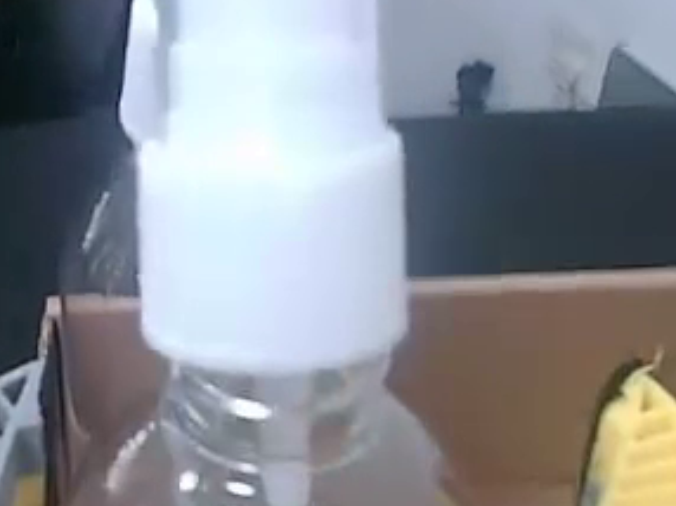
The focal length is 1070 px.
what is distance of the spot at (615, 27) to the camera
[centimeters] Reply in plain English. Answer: Looking through the camera, the spot at (615, 27) is about 132 centimeters away.
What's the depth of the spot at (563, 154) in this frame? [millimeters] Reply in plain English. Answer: The spot at (563, 154) appears at a camera distance of 392 millimeters.
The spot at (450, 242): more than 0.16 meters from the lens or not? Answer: Yes
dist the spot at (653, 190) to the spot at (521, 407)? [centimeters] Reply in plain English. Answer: The distance of the spot at (653, 190) from the spot at (521, 407) is about 17 centimeters.
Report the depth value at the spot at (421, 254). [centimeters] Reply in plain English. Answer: In this image, the depth of the spot at (421, 254) is roughly 33 centimeters.
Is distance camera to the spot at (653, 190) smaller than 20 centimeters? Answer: No
